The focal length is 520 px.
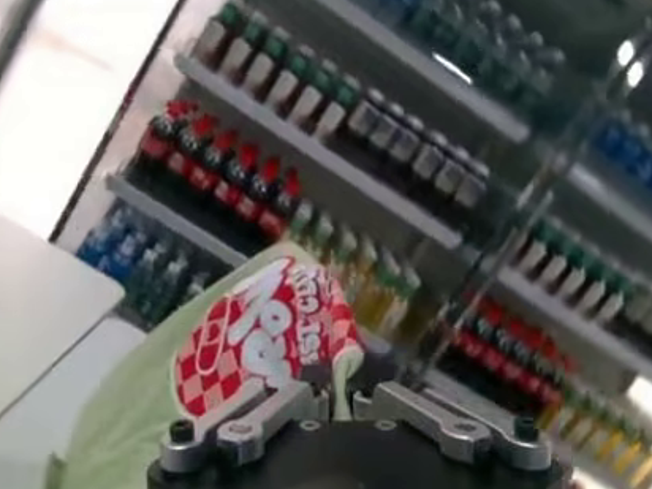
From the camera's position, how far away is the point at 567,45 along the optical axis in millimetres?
1551

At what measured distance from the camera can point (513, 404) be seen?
159.0cm

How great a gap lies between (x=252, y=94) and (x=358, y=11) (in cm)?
34.2

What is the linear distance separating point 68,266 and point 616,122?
148.0 centimetres

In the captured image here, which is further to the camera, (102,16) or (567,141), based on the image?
(102,16)

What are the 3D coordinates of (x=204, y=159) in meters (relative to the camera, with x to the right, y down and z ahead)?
(-0.318, -0.224, 1.361)

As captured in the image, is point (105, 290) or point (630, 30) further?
point (630, 30)

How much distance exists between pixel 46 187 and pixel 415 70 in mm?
1497

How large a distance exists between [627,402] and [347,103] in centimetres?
137.7

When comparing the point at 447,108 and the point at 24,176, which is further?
the point at 24,176

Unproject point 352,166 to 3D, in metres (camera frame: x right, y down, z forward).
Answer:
(0.068, -0.205, 1.395)

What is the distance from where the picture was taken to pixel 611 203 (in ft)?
4.95

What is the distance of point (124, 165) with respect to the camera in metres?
1.36

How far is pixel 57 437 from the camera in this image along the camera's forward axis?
39.8cm

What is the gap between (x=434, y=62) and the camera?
1.39m

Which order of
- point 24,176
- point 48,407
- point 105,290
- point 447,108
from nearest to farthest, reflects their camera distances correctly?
point 48,407
point 105,290
point 447,108
point 24,176

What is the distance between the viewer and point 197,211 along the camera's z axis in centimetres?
140.0

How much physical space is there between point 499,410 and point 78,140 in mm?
1775

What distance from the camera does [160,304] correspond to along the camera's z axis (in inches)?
55.49

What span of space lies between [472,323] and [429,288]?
0.18m

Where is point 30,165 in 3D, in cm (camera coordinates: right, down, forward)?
(-116.3, -31.1, 200.3)

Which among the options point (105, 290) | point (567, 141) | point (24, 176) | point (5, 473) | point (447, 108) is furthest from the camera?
point (24, 176)

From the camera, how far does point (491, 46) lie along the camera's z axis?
4.651 ft
